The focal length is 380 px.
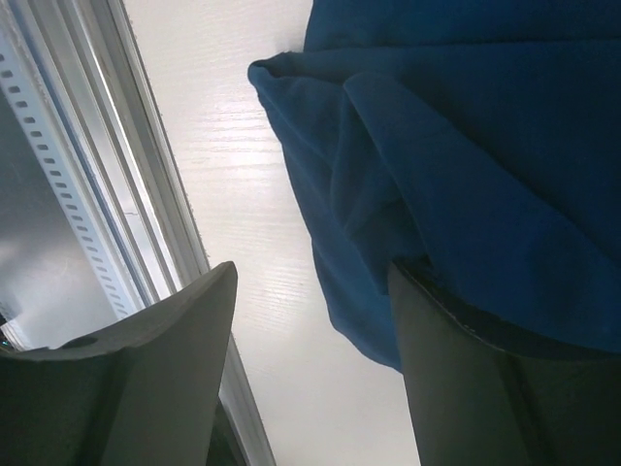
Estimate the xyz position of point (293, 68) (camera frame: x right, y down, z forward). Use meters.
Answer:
(-0.007, -0.068, 0.150)

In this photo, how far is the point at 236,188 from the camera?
0.743ft

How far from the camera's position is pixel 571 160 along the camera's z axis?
0.391 ft

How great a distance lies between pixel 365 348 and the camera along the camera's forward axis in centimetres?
19.5

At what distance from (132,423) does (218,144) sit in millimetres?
174

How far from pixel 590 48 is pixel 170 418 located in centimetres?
15.1

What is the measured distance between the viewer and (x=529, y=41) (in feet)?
0.381

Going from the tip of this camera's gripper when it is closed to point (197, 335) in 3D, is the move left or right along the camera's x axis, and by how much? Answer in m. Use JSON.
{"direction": "left", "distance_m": 0.030}

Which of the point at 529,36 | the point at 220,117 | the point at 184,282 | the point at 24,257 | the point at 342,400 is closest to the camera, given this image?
the point at 529,36

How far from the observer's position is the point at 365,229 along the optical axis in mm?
136

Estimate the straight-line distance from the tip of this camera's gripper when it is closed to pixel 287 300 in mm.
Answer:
105

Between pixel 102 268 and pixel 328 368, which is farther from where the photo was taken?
pixel 102 268

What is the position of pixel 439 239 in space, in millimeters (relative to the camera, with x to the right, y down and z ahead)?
(39, 0, 117)

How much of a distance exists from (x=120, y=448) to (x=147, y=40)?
210mm

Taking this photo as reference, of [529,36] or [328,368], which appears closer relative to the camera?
[529,36]

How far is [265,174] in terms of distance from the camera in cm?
21.1

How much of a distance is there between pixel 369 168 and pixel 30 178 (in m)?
0.355

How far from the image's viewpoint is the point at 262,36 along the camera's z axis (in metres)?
0.174

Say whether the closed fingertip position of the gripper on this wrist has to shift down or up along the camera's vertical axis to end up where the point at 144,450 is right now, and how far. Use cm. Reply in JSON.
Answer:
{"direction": "down", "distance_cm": 2.6}

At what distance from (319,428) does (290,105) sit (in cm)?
26.2

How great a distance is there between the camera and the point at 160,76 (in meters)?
0.214

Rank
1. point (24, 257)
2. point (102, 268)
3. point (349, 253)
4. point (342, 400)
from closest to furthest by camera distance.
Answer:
point (349, 253) → point (342, 400) → point (102, 268) → point (24, 257)

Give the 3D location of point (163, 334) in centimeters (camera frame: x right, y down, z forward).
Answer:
(-3.2, 2.1, 8.2)

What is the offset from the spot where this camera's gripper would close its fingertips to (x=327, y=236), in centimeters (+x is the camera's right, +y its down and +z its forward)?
(0.8, -1.8, 2.2)

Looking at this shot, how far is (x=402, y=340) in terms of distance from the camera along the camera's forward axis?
5.19 inches

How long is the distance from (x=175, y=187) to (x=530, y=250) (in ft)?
0.699

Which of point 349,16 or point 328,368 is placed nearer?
point 349,16
